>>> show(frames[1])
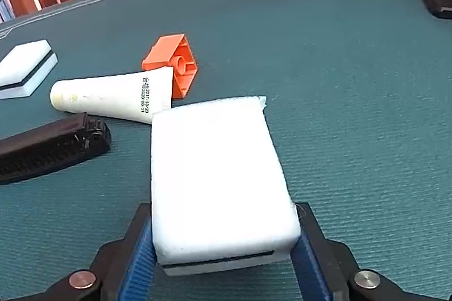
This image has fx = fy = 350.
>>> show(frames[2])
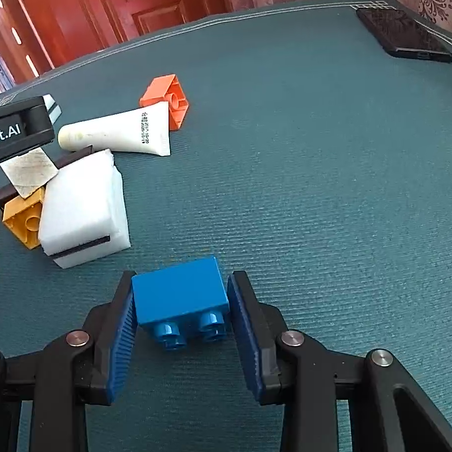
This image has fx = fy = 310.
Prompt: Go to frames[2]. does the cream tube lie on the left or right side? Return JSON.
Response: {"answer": "left"}

